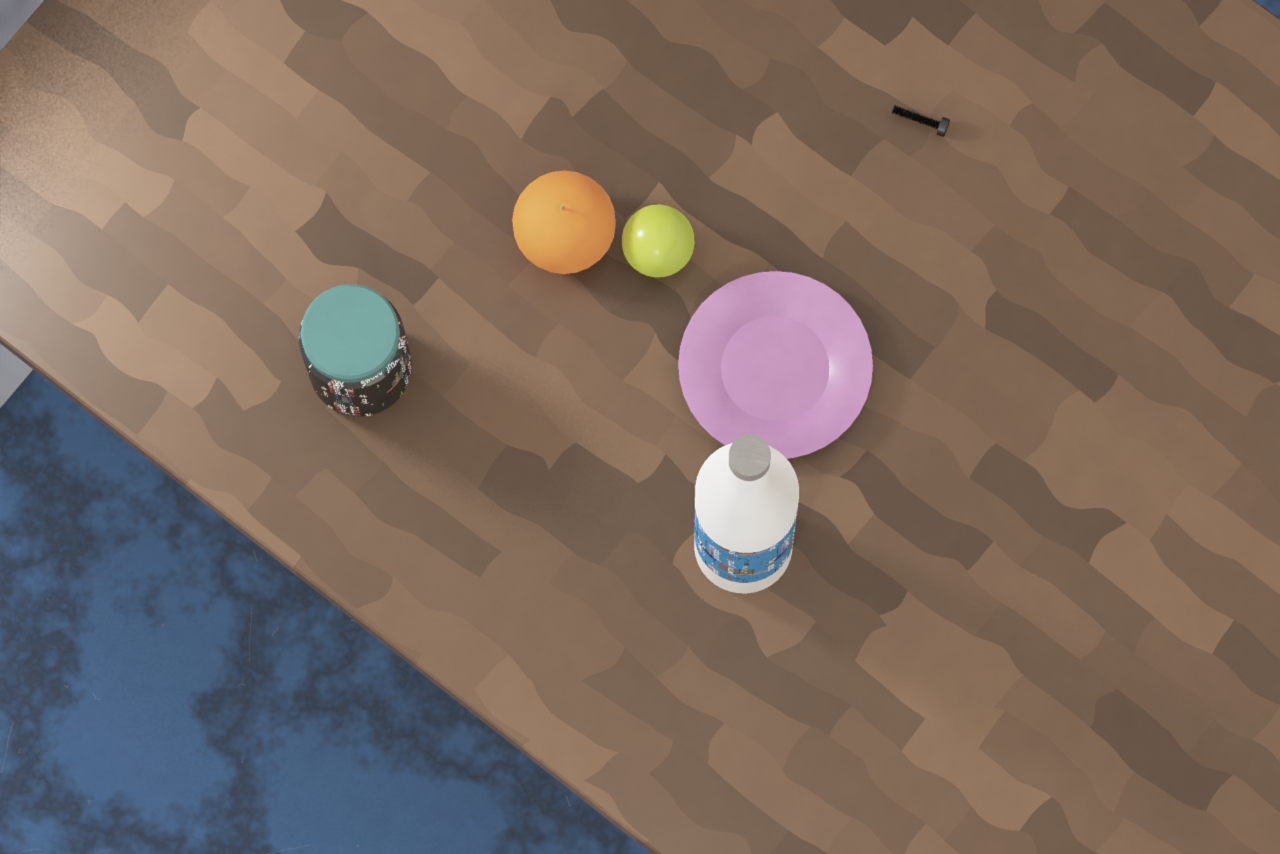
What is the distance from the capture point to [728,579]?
10.481 ft

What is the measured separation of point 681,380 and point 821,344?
4.51 inches

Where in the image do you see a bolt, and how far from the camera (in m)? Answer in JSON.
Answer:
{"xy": [923, 120], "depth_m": 3.316}

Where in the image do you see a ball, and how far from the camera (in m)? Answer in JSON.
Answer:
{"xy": [658, 241], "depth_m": 3.246}

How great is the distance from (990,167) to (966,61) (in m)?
0.090

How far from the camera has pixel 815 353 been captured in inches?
129.03

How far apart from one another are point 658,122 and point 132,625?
3.262 feet

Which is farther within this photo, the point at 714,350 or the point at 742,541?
the point at 714,350

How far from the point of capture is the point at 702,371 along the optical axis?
10.720 ft

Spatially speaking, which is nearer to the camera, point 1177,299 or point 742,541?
point 742,541

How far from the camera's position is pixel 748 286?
10.764 ft

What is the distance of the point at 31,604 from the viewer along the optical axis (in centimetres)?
407.1

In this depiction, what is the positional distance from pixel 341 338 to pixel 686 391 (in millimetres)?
279

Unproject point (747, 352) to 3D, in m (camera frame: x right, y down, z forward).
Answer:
(0.084, -0.058, 3.278)

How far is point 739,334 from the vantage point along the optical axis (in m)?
3.281

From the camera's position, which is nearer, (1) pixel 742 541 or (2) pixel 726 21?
(1) pixel 742 541

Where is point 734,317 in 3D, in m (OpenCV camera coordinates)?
(0.074, -0.086, 3.280)

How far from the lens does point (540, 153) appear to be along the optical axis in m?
3.322

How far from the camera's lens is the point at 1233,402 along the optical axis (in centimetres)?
326.9
